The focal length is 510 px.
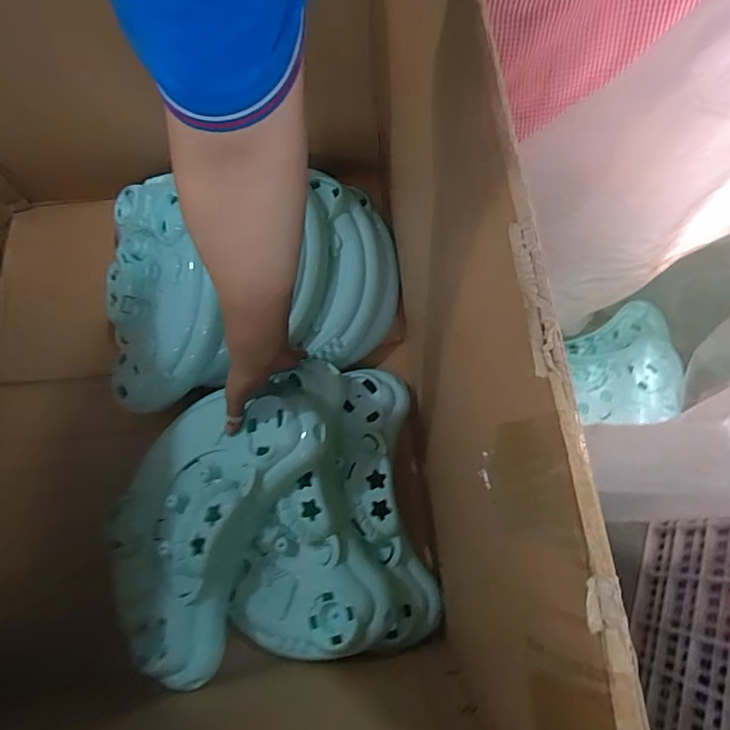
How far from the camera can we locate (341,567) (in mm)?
540

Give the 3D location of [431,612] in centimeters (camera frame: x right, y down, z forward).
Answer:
(7.5, 27.8, 56.7)

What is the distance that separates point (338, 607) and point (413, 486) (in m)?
0.17

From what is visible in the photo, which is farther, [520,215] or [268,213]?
[268,213]

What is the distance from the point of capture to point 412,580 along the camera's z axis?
22.57 inches

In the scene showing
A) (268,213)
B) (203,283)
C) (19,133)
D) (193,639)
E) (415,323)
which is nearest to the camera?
(268,213)

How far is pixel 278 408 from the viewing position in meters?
0.55

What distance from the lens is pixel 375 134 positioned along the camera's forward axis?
0.73 metres

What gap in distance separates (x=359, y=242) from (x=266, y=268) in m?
0.31

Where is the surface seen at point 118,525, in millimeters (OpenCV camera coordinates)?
(-286, 186, 589)

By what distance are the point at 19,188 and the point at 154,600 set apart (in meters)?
0.63

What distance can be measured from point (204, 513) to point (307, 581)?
13.1 centimetres

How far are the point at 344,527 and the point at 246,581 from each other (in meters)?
0.12

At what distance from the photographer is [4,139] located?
0.73m

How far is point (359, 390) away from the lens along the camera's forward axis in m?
0.65

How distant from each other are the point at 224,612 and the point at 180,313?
33.9cm

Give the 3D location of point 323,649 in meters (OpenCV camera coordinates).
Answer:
(-0.043, 0.295, 0.525)

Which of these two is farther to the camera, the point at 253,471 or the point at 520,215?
the point at 253,471

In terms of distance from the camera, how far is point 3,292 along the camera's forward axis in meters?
0.73

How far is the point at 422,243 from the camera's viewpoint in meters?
0.63

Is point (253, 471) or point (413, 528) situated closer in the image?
point (253, 471)

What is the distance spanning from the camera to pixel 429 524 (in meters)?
0.62

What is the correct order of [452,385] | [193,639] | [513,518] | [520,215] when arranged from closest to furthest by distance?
[520,215], [513,518], [452,385], [193,639]
